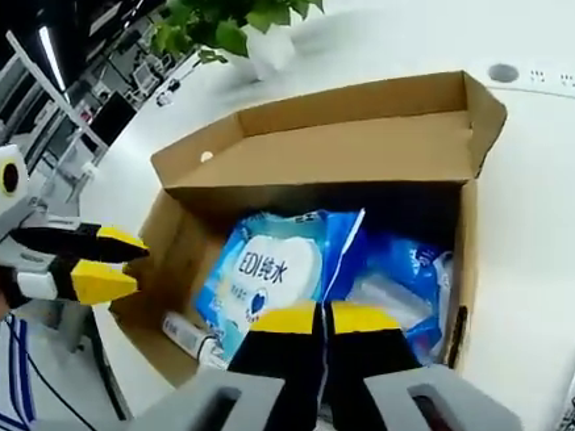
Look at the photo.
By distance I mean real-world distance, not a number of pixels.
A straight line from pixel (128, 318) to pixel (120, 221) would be 421 millimetres long.
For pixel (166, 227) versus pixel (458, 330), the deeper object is pixel (166, 227).
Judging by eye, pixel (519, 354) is 116 millimetres from the camera.
